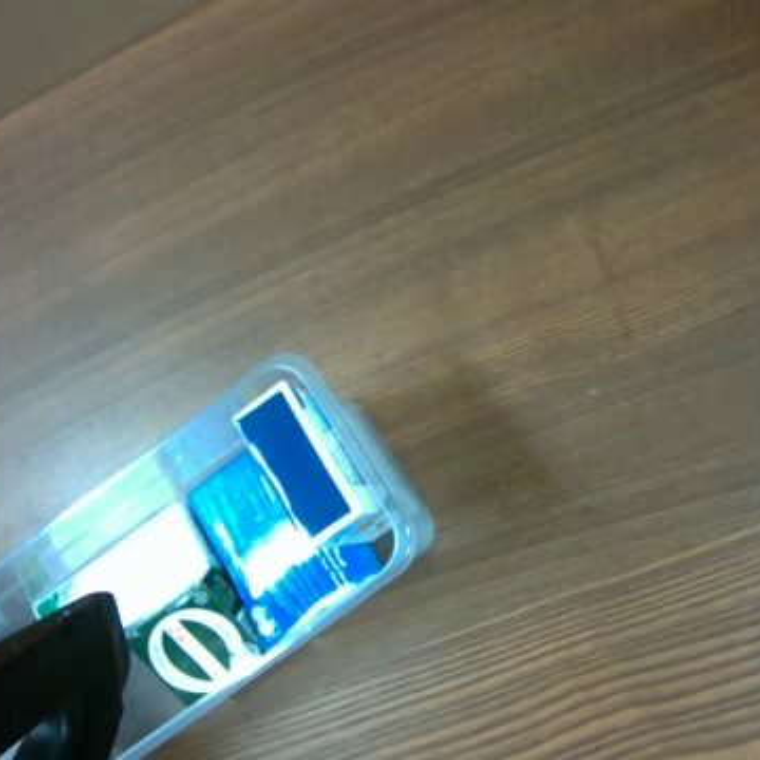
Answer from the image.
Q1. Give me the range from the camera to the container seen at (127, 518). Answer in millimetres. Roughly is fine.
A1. 472 millimeters from the camera.

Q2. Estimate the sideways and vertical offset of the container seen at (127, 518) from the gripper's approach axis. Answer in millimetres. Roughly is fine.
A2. Aligning the claw with the container seen at (127, 518) in the gripper's own frame takes 240 millimeters to the left and 213 millimeters down.

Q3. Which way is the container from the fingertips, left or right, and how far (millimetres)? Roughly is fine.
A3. 240 millimeters to the left to line up with the container.

